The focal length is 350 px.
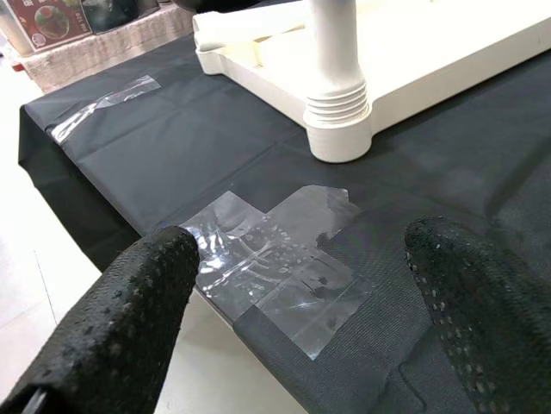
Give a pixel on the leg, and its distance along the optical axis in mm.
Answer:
(337, 120), 265 mm

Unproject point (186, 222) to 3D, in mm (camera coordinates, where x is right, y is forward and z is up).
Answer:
(-73, 270, -12)

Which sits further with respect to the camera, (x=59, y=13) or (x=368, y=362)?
(x=59, y=13)

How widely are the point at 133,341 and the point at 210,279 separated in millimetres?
168

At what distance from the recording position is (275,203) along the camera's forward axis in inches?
10.56

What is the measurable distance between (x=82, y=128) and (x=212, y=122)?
0.581ft

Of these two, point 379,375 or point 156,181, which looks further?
point 156,181

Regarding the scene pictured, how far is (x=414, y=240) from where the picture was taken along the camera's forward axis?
0.310 ft

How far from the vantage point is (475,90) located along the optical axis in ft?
1.08

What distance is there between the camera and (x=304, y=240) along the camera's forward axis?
0.776ft

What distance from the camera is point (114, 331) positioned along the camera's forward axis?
5.9 cm

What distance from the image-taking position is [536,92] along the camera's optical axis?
30.8cm

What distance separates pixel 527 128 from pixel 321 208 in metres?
0.18

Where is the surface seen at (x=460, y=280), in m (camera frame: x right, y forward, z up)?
(0.039, 0.074, -0.016)

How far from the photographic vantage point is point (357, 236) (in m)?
0.23

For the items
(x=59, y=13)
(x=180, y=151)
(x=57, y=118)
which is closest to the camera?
(x=180, y=151)

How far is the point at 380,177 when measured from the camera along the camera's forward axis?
0.27 metres

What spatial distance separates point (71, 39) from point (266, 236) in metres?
0.98
